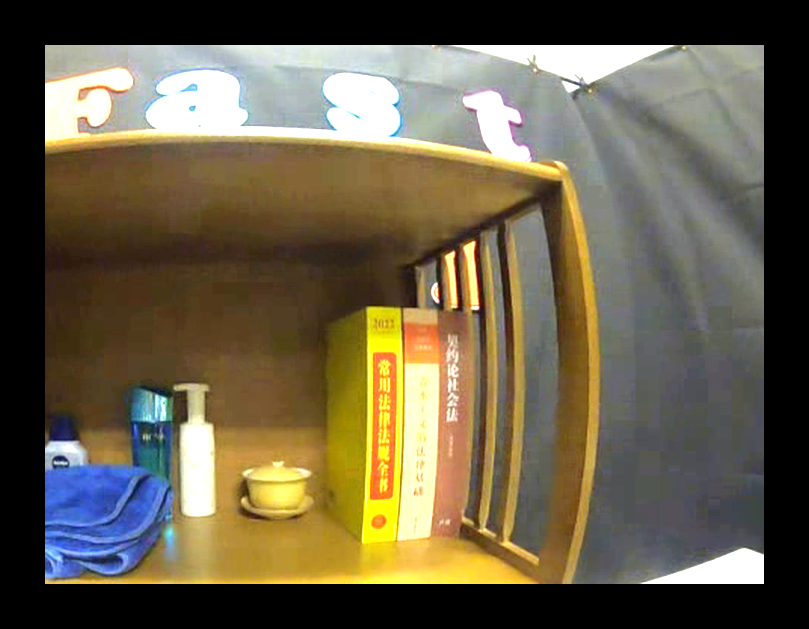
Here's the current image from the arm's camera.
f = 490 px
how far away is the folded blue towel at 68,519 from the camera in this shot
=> roughly 32.7 cm
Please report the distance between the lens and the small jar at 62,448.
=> roughly 51.1 cm
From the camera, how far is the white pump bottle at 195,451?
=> roughly 58.3 cm
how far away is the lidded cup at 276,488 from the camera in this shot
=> roughly 56.7 cm
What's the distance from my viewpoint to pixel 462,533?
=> roughly 51.3 cm
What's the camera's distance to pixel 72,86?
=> roughly 73.5 cm
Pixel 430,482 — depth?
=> roughly 52.1 cm
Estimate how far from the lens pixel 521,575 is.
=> roughly 39.2 cm
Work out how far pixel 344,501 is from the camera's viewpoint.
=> roughly 56.0 cm
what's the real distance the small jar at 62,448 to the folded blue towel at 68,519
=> roughly 23.8 cm
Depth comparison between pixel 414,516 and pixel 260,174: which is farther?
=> pixel 414,516
